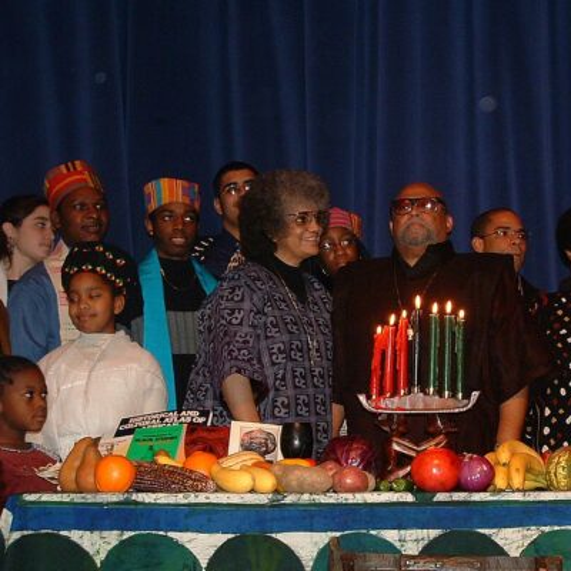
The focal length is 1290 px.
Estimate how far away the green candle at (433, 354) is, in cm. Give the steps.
Opposite edges: (435, 301), (432, 395)
Real size ≈ 24.7 cm
Size in pixels = √((435 - 432)² + (395 - 301)²) = 94 px
Distance = focal length · real size / size in pixels = 1290 · 24.7 / 94 = 339.0 cm
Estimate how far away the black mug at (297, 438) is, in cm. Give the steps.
Opposite edges: (297, 422), (297, 458)
Real size ≈ 10.0 cm
Size in pixels = 458 - 422 = 36 px
Distance = focal length · real size / size in pixels = 1290 · 10.0 / 36 = 358.3 cm
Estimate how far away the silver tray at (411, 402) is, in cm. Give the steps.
Opposite edges: (361, 404), (477, 401)
Real size ≈ 30.3 cm
Size in pixels = √((477 - 361)² + (404 - 401)²) = 116 px
Distance = focal length · real size / size in pixels = 1290 · 30.3 / 116 = 337.0 cm
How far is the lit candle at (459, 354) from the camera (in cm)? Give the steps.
Opposite edges: (459, 309), (459, 399)
Real size ≈ 23.7 cm
Size in pixels = 399 - 309 = 90 px
Distance = focal length · real size / size in pixels = 1290 · 23.7 / 90 = 339.7 cm
